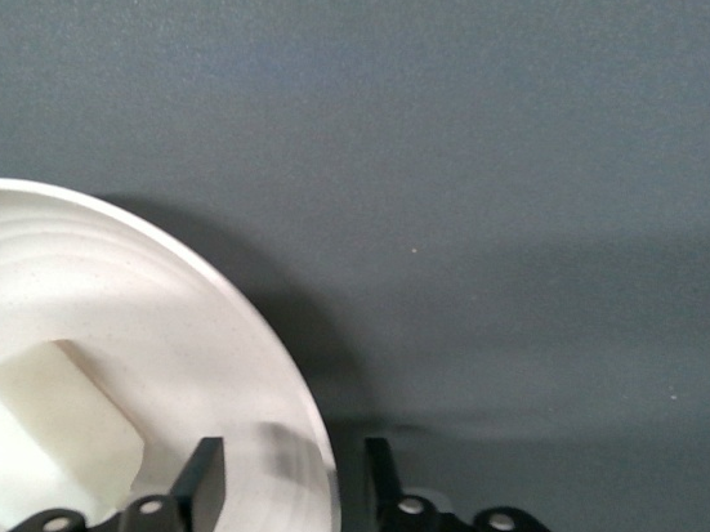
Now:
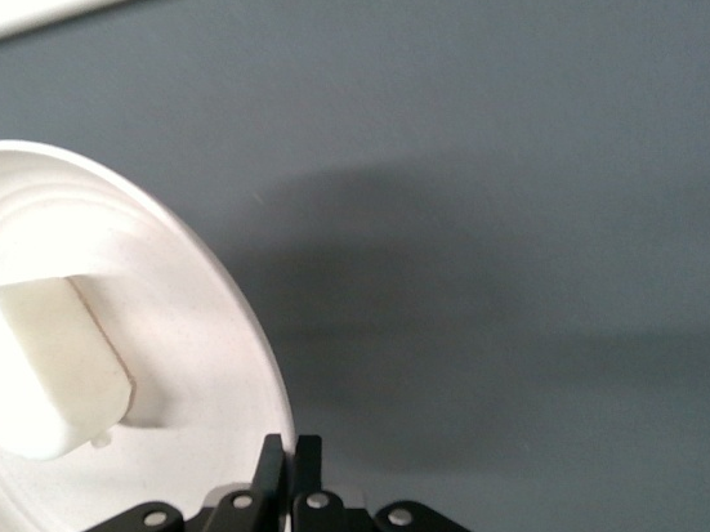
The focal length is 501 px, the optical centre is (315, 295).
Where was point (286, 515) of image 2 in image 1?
on the gripper
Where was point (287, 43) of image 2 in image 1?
out of view
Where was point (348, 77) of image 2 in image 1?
out of view
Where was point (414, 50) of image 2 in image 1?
out of view
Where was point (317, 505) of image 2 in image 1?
on the gripper
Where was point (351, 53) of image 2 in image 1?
out of view
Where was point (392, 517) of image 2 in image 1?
on the gripper
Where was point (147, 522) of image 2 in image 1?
on the gripper
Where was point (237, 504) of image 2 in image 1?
on the gripper
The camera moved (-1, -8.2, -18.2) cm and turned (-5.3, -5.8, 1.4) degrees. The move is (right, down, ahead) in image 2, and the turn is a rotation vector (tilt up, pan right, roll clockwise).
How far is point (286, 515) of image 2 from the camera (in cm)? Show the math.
Same point in image 1: it moves with the camera, so can't triangulate
Estimated depth ≈ 14.8 cm
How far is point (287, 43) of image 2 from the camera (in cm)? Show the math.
Same point in image 1: out of view, so can't triangulate
Estimated depth ≈ 26.8 cm
